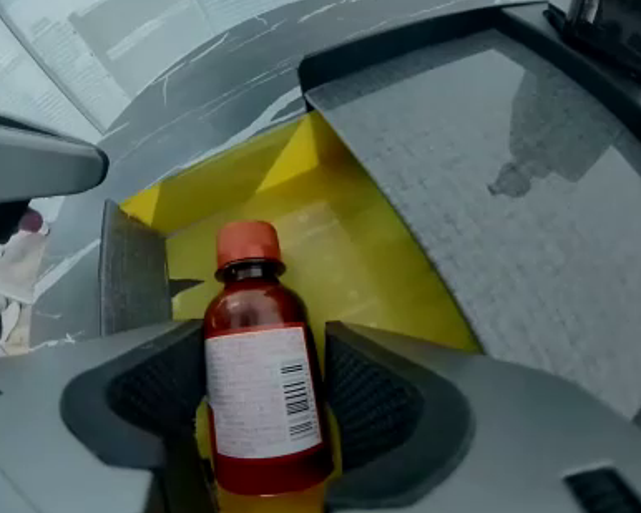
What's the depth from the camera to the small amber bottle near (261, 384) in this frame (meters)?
0.082 m from the camera.
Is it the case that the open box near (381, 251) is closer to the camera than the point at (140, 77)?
Yes.
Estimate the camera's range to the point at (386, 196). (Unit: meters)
0.084 m or so.
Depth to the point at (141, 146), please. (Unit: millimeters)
The depth is 197 mm.
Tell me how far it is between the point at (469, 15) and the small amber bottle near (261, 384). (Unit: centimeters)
20.7 cm
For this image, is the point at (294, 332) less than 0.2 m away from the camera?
Yes.
